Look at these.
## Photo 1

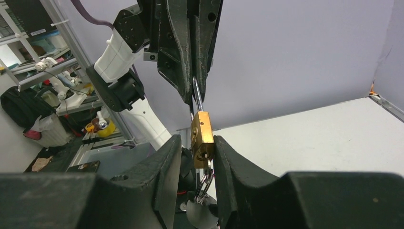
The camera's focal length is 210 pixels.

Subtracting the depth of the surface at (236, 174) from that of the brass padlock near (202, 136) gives 4.4 cm.
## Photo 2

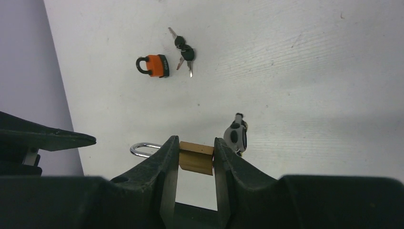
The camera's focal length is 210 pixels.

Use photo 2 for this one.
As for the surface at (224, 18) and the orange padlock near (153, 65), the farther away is the orange padlock near (153, 65).
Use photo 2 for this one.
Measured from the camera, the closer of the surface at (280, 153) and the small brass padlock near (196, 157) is the small brass padlock near (196, 157).
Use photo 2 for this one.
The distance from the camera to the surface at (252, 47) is 33.1 cm.
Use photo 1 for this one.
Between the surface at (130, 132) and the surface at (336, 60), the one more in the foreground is the surface at (336, 60).
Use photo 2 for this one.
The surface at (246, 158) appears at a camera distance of 37.0 cm.
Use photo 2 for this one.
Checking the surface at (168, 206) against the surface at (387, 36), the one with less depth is the surface at (168, 206).
